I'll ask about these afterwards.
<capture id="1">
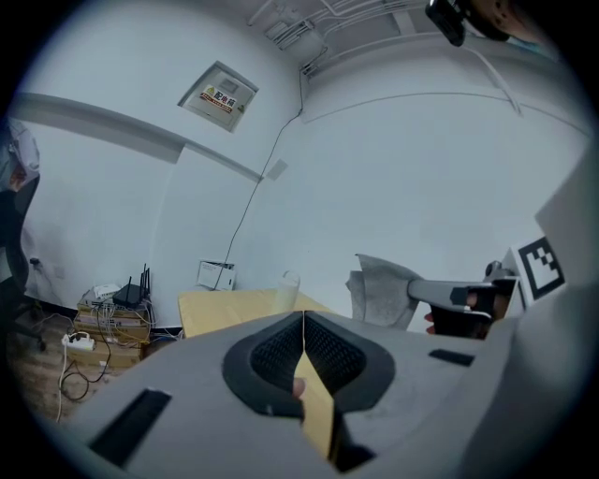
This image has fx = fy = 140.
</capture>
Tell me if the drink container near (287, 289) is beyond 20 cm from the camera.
yes
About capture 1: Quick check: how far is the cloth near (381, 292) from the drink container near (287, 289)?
The cloth near (381, 292) and the drink container near (287, 289) sit about 24.3 cm from each other.
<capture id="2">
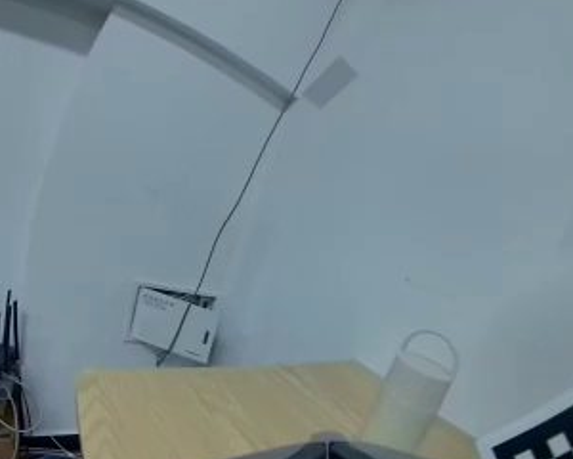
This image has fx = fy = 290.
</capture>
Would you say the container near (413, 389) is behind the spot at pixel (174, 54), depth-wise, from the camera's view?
no
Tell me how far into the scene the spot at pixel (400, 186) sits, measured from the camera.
The camera sees the spot at pixel (400, 186) at a depth of 73.1 cm.
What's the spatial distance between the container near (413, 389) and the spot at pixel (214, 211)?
Taking depth into account, the container near (413, 389) and the spot at pixel (214, 211) are 92.2 cm apart.
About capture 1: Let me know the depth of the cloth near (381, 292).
Relative to the camera, the cloth near (381, 292) sits at a depth of 17.7 cm.
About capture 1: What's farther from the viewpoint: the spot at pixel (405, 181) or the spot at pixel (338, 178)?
Comparing the spot at pixel (405, 181) with the spot at pixel (338, 178), the object at greater depth is the spot at pixel (338, 178).
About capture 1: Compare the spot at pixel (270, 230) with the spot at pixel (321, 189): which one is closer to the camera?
Of the spot at pixel (270, 230) and the spot at pixel (321, 189), nearest the camera position is the spot at pixel (321, 189).
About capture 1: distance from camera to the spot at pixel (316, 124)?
The spot at pixel (316, 124) is at a depth of 99.5 cm.
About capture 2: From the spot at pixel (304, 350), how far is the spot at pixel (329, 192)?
Measured in 3D, the distance from the spot at pixel (304, 350) to the spot at pixel (329, 192) is 50.4 cm.
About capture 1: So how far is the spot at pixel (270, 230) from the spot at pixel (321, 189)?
The distance separating the spot at pixel (270, 230) and the spot at pixel (321, 189) is roughly 49.5 cm.
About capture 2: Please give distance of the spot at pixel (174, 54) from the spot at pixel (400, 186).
Straight-line distance, the spot at pixel (174, 54) to the spot at pixel (400, 186): 78.5 cm.
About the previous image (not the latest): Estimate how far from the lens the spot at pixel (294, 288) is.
The image puts the spot at pixel (294, 288) at a depth of 36.4 cm.
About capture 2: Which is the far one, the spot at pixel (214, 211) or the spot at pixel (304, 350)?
Of the spot at pixel (214, 211) and the spot at pixel (304, 350), the camera is farther from the spot at pixel (214, 211).
